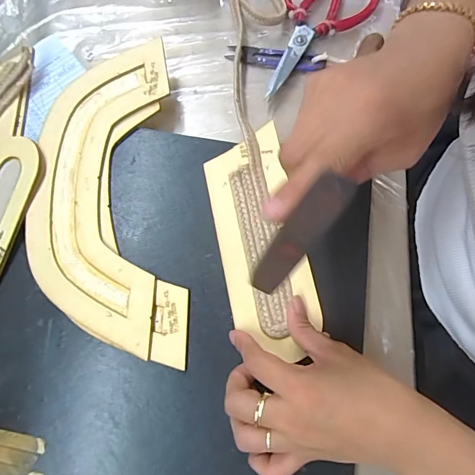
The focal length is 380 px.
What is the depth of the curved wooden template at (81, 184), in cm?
32.6
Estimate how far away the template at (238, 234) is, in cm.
31.8
